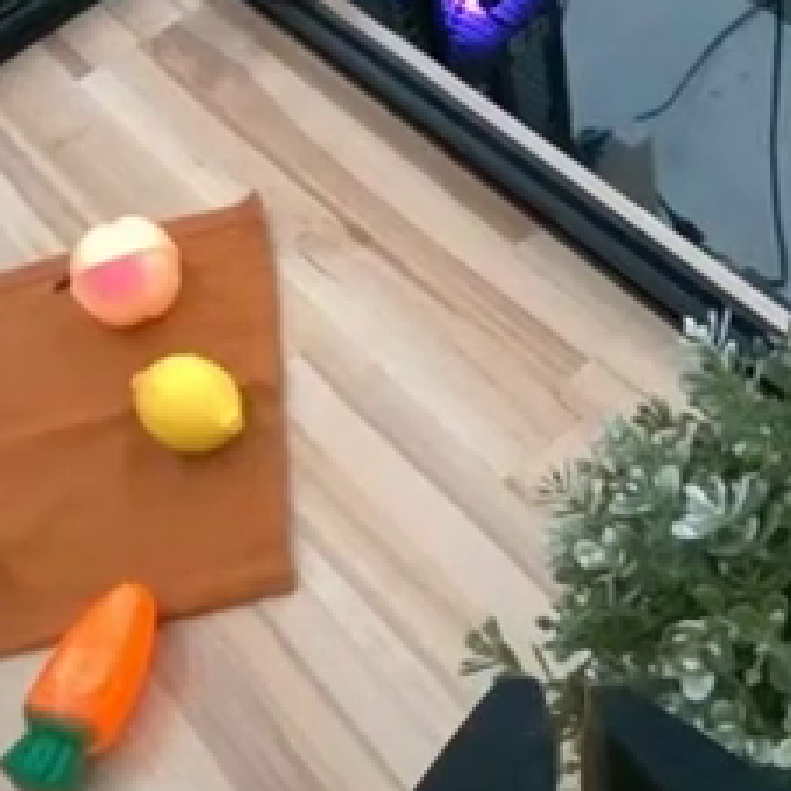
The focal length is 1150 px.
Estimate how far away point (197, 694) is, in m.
0.473
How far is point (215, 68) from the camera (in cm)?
66.3
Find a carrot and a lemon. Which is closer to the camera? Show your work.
Carrot: pixel (96, 670), depth: about 44.9 cm
Lemon: pixel (180, 390), depth: about 50.1 cm
Compare the depths: 44.9 < 50.1
Closer: carrot
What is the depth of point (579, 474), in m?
0.347
